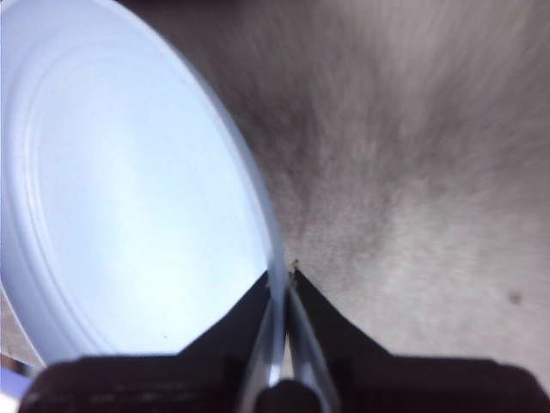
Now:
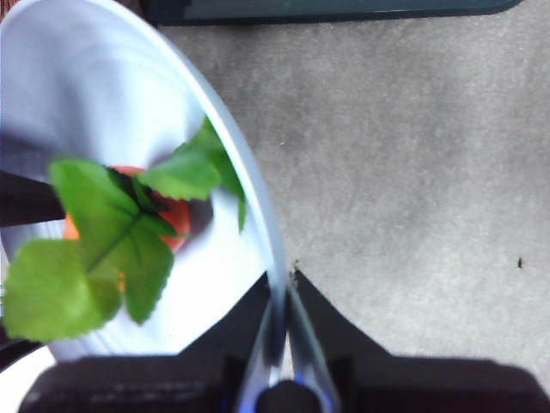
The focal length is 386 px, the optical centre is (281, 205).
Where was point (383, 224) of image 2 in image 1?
[343, 254]
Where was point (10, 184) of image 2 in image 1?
out of view
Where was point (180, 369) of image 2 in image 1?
on the gripper
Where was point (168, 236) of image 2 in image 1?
moved
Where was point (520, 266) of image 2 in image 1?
[517, 302]
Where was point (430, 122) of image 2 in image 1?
[391, 120]
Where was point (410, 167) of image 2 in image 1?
[370, 180]
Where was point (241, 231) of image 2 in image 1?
hidden
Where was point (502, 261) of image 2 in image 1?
[493, 296]
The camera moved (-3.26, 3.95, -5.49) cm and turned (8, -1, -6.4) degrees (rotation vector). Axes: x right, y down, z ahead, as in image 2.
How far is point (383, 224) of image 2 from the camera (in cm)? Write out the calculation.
Same point in image 1: (343, 254)
Lens distortion: small
Corrected for the turn = (343, 254) rotated by (-8, 1, 6.4) degrees = (343, 318)
Disparity in y = 318 − 224 = 94 px
Pixels from centre = 318 − 205 = 113 px
Depth = (focal length × move down − pixels from centre × move ahead) / disparity = (386 × 3.95 − 113 × (-5.49)) / 94 = (1524.7 − (-620.37)) / 94 = 2145.07 / 94 = 22.8 cm
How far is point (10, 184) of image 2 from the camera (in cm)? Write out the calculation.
Same point in image 1: out of view, so can't triangulate
Estimated depth ≈ 16.0 cm
